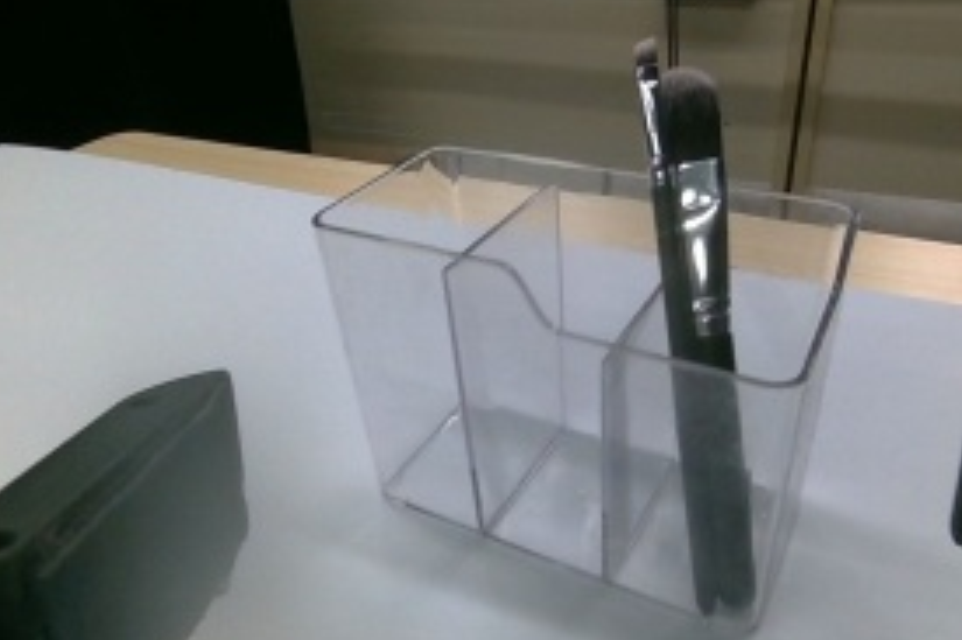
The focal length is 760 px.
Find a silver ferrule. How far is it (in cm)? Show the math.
Pixel: (697, 187)
Opposite edges: (695, 164), (716, 334)
Span in pixels = √((716 − 695)² + (334 − 164)²) = 171 px
True span ≈ 4.4 cm
Depth = focal length × true span / span in pixels = 760 × 4.4 / 171 = 19.6 cm
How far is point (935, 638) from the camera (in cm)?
19.8
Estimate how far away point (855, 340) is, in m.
0.307
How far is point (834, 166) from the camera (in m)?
1.414
